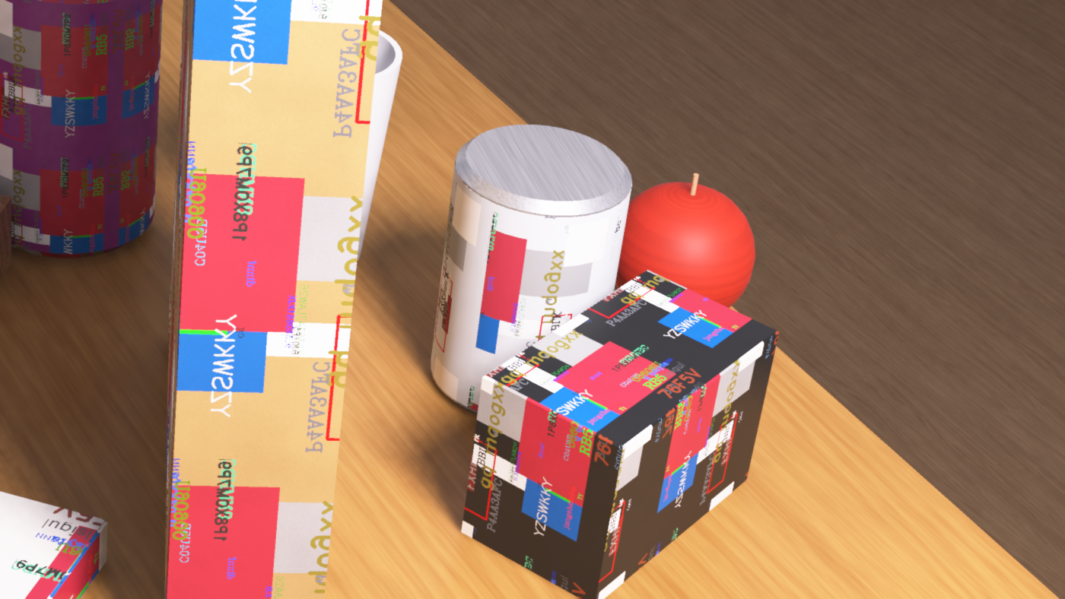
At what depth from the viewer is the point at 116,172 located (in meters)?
0.980

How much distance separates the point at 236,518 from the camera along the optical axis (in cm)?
74.4

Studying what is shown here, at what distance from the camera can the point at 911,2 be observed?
3351 mm

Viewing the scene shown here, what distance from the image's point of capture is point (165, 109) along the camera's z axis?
1.134 metres

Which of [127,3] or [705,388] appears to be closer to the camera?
[705,388]

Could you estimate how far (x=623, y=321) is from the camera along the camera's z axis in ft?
2.848

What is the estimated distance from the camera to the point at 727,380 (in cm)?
85.2

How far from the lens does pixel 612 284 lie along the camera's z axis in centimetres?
91.9

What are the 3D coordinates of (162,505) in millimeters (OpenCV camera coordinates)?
(-145, 81, 854)

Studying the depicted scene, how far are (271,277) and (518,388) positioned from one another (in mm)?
152

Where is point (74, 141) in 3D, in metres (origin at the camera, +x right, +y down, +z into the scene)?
(-0.202, -0.070, 0.961)

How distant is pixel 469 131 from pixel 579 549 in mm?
380

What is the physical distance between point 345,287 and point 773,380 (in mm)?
334

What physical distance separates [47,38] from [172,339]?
0.171 m

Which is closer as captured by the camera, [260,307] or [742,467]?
[260,307]

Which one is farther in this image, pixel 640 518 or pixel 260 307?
pixel 640 518

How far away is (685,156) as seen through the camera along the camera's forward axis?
2.819 metres
